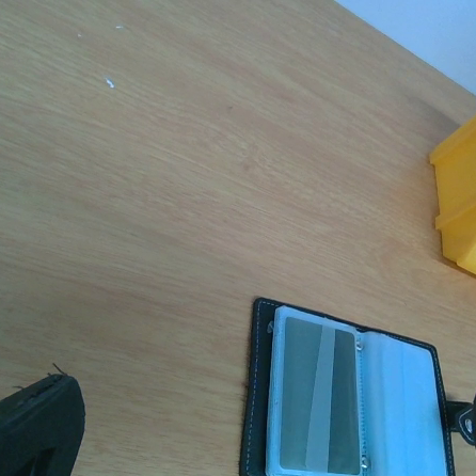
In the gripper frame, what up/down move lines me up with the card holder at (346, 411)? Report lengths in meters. Down by 0.123 m.
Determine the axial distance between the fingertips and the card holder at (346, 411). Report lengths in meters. 0.114 m.
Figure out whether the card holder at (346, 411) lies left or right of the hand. Right.
